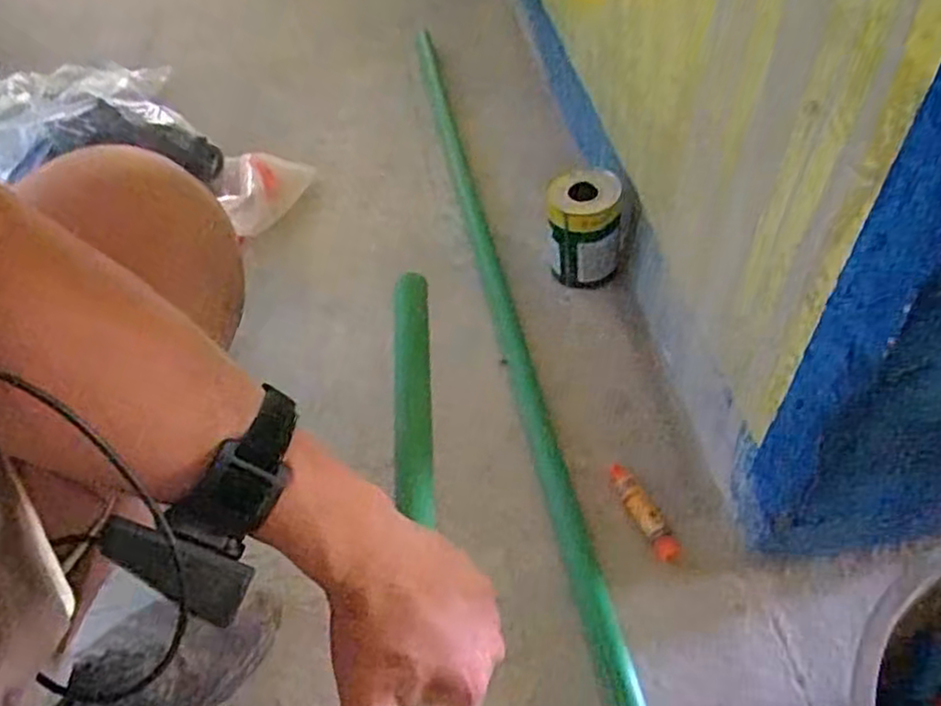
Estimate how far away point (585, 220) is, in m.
0.766
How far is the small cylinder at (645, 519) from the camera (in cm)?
64.5
